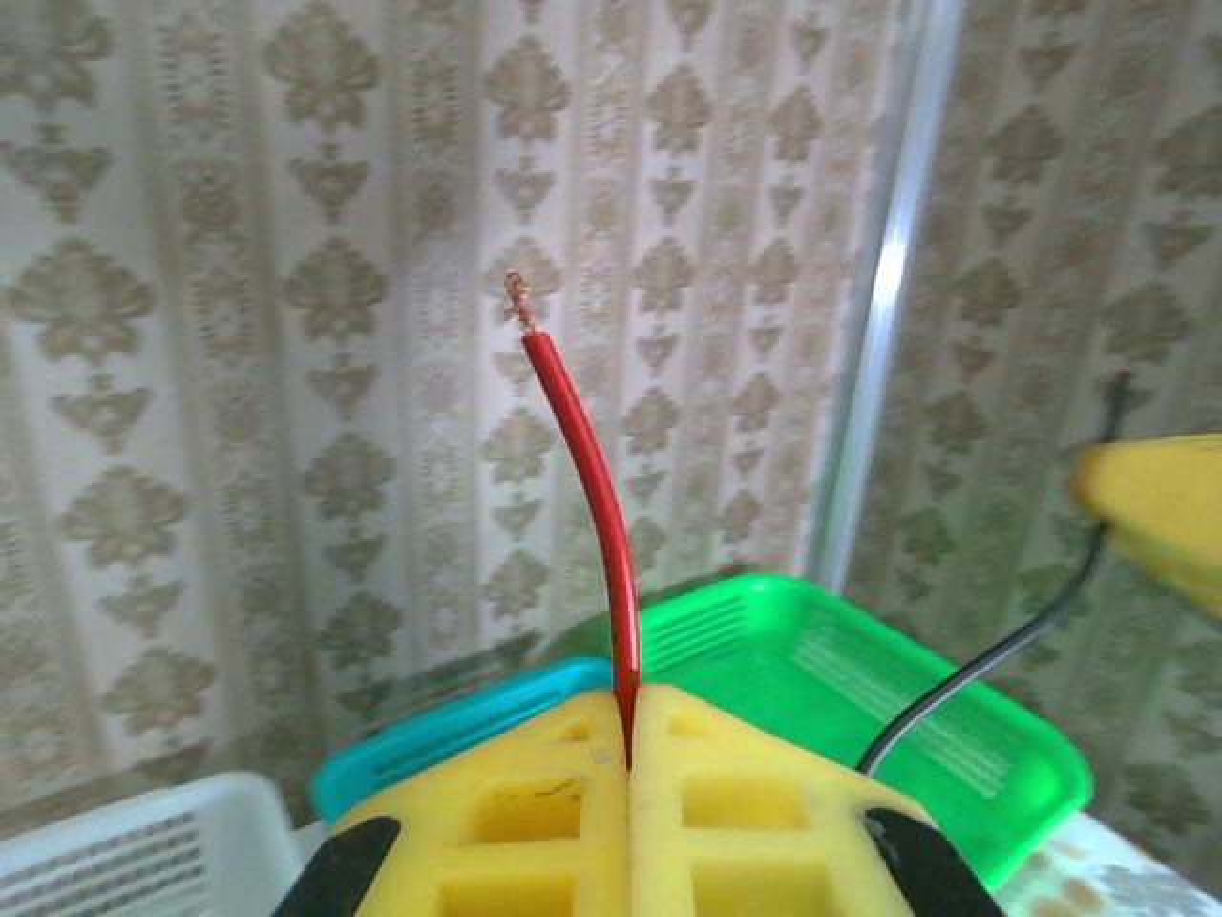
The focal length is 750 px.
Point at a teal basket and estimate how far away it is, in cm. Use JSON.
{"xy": [358, 772], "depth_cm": 53.9}
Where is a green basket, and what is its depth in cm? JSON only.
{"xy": [770, 648], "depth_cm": 84.0}
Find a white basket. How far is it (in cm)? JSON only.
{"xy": [197, 849], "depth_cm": 50.9}
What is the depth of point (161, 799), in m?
0.492
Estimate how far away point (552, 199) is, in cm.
56.4
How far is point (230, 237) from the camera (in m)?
0.446
